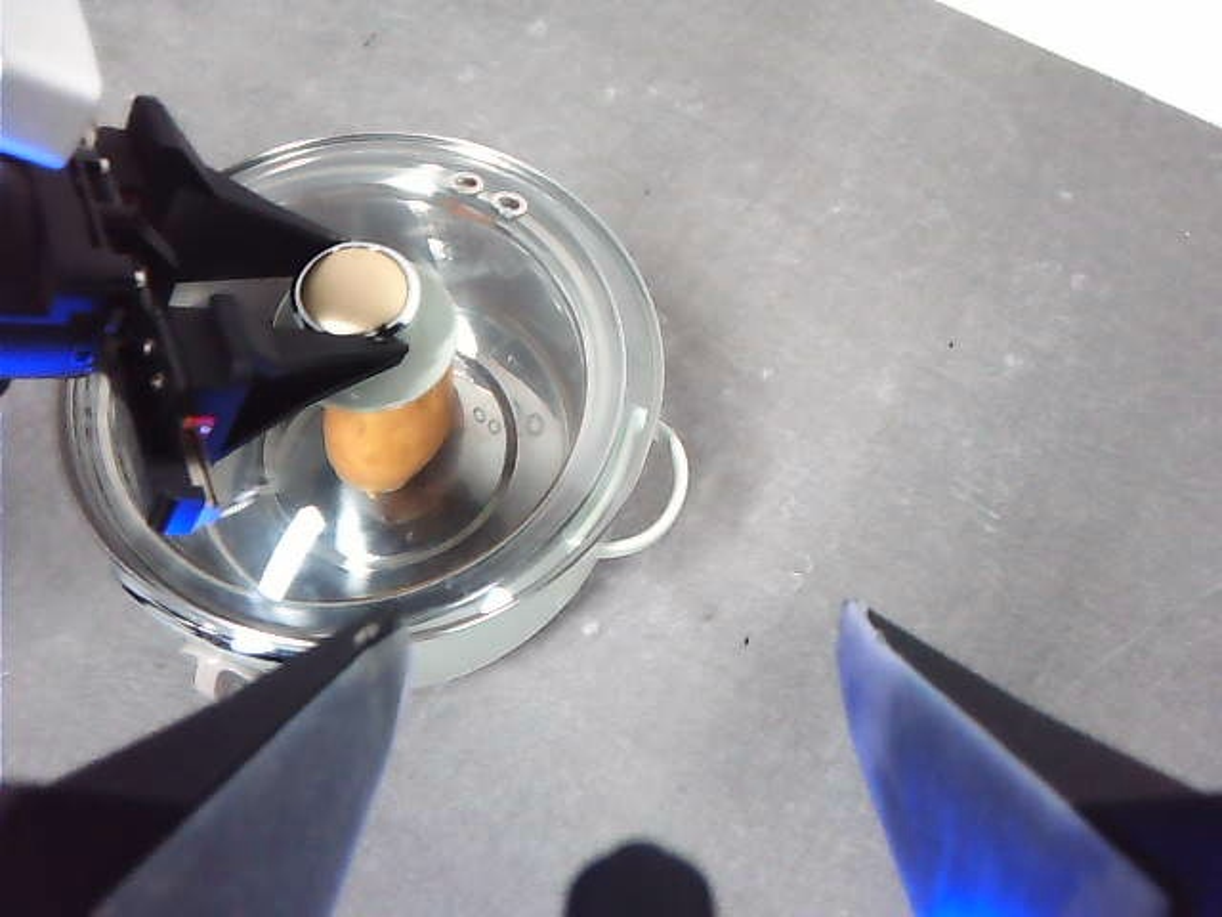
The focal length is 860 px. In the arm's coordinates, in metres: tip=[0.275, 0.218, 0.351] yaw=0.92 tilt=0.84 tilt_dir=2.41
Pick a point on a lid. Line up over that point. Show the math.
Lid: at (556, 325)
Going straight down, the gripper lands at: (554, 805)
Gap right in the picture ≈ -0.012 m
Gap up in the picture ≈ 0.203 m
Picture right, in the arm's axes = (cos(yaw), sin(yaw)) = (cos(0.92), sin(0.92)) = (0.606, 0.796)
Picture up, in the arm's axes = (-sin(yaw), cos(yaw)) = (-0.796, 0.606)
Move = gap right · picture right + gap up · picture up = -0.012 · (0.606, 0.796) + 0.203 · (-0.796, 0.606) = (-0.169, 0.113) m
New position = tip + move = (0.275, 0.218) + (-0.169, 0.113) = (0.106, 0.331) m
Length of the move = √((-0.169)² + 0.113²) = 0.203 m
Lined up to begin with (within 0.02 m)? 0.203 ≥ 0.02, so no
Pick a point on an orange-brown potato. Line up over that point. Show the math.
Orange-brown potato: at (386, 440)
Going straight down, the gripper lands at: (554, 805)
Gap right in the picture ≈ -0.087 m
Gap up in the picture ≈ 0.145 m
Picture right, in the arm's axes = (cos(yaw), sin(yaw)) = (cos(0.92), sin(0.92)) = (0.606, 0.796)
Picture up, in the arm's axes = (-sin(yaw), cos(yaw)) = (-0.796, 0.606)
Move = gap right · picture right + gap up · picture up = -0.087 · (0.606, 0.796) + 0.145 · (-0.796, 0.606) = (-0.168, 0.019) m
New position = tip + move = (0.275, 0.218) + (-0.168, 0.019) = (0.107, 0.237) m
Length of the move = √((-0.168)² + 0.019²) = 0.169 m
Lined up to begin with (within 0.02 m)? 0.169 ≥ 0.02, so no
